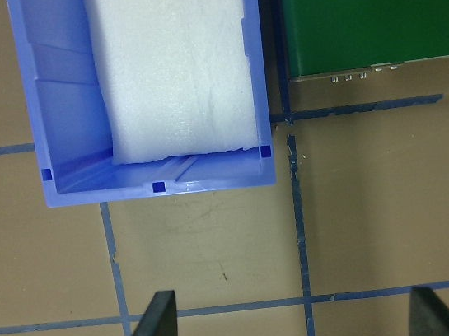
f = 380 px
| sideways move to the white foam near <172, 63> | left by 10.5 cm |
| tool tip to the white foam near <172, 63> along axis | 25.3 cm |
